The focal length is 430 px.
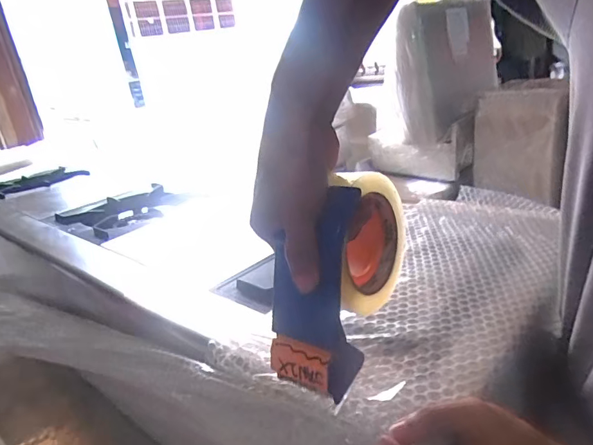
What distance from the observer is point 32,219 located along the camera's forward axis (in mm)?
979

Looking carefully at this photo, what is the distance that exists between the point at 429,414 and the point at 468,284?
0.658ft

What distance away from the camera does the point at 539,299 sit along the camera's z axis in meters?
0.453

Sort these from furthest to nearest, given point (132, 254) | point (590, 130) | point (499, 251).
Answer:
point (132, 254) → point (499, 251) → point (590, 130)

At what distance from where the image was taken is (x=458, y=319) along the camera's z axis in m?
0.420

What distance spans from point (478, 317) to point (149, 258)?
51.1 centimetres

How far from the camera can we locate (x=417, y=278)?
493mm

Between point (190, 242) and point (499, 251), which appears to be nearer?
point (499, 251)

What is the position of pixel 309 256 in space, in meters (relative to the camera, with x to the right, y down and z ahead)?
(0.009, 0.024, 0.306)

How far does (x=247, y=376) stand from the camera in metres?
0.398

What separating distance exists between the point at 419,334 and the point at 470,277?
125 mm

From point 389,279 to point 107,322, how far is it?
17.74 inches

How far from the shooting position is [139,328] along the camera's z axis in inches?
21.85

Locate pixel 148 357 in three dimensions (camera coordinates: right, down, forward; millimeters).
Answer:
(-172, 157, 506)

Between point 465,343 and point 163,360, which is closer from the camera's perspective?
point 465,343

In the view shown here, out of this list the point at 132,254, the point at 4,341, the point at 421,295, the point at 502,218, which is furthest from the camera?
the point at 4,341

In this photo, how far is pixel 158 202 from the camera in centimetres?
106.2

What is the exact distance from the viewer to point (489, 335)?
401 mm

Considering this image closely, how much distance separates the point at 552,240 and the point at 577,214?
0.996 feet

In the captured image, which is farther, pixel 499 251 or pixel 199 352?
pixel 499 251

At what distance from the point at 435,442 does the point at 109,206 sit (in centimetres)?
92.3

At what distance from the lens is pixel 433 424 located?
1.003 feet

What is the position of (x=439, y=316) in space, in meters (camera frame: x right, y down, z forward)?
(0.141, 0.093, 0.426)
